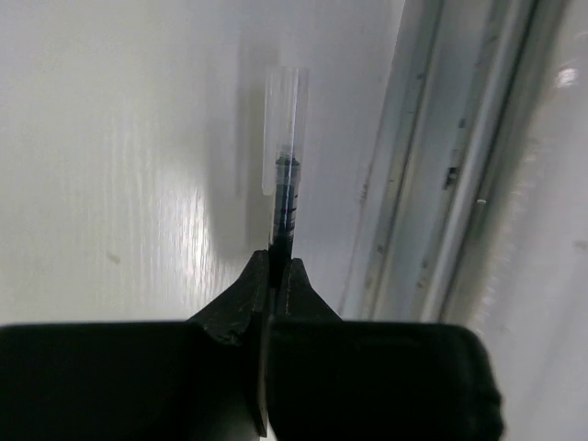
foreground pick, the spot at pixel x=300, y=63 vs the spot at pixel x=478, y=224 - the spot at pixel x=300, y=63
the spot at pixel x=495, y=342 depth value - 19 cm
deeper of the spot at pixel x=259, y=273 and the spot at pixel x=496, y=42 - the spot at pixel x=496, y=42
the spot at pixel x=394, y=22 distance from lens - 14 cm
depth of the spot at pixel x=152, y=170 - 15 cm
